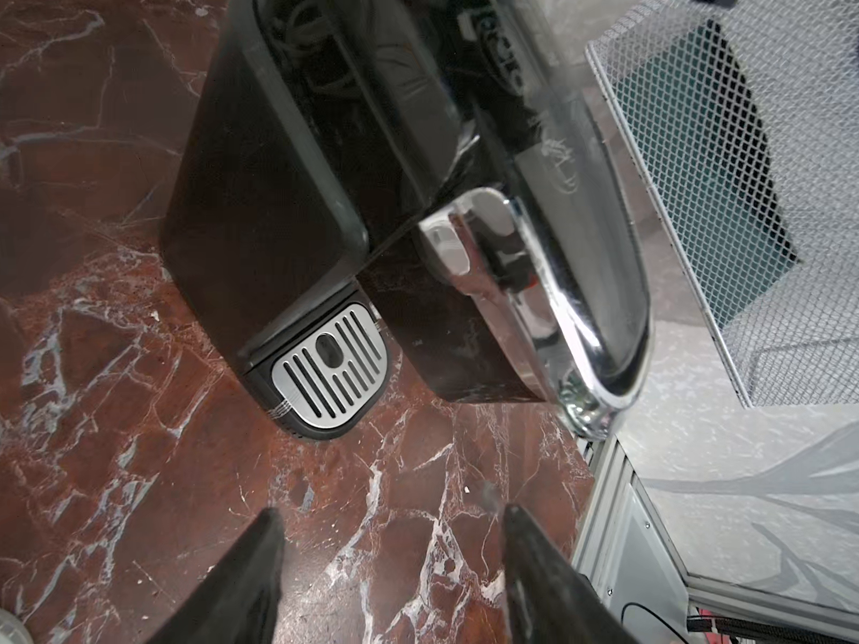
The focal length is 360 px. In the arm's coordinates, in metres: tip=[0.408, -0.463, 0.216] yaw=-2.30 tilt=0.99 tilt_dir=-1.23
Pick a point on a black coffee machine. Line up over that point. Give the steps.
Black coffee machine: at (396, 182)
Where the gripper would land: (222, 487)
Gap right in the picture: about -0.011 m, after correcting for the viewing angle (in raw pixels, the point is right of the landing spot)
Gap up in the picture: about 0.088 m
Picture right, in the arm's axes = (cos(yaw), sin(yaw)) = (cos(-2.30), sin(-2.30)) = (-0.666, -0.746)
Picture up, in the arm's axes = (-sin(yaw), cos(yaw)) = (0.746, -0.666)
Move = gap right * picture right + gap up * picture up = -0.011 * (-0.666, -0.746) + 0.088 * (0.746, -0.666) = (0.073, -0.050) m
New position = tip + move = (0.408, -0.463) + (0.073, -0.050) = (0.481, -0.513) m
Distance to move = sqrt(0.073^2 + (-0.050)^2) = 0.088 m
Lined up before moving (within 0.02 m)? 0.088 >= 0.02, so no
